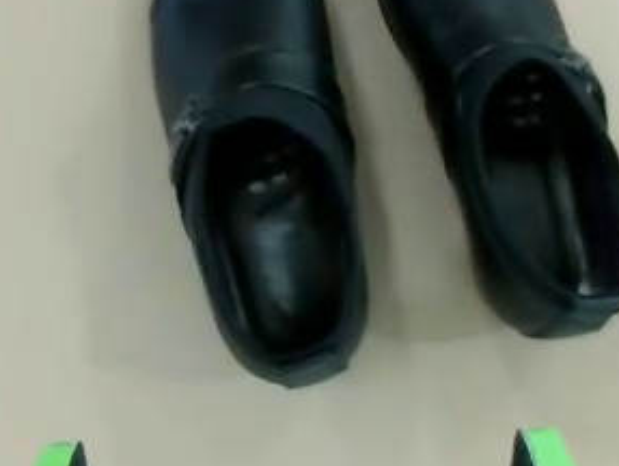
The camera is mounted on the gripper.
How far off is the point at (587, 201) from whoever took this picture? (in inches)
roughly 13.4 in
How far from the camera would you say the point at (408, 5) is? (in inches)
roughly 14.0 in
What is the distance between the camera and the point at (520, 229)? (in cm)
roughly 35.1 cm
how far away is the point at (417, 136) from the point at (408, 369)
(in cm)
roughly 12.3 cm
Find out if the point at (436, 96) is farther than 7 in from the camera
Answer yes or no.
yes
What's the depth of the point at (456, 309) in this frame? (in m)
roughly 0.409 m
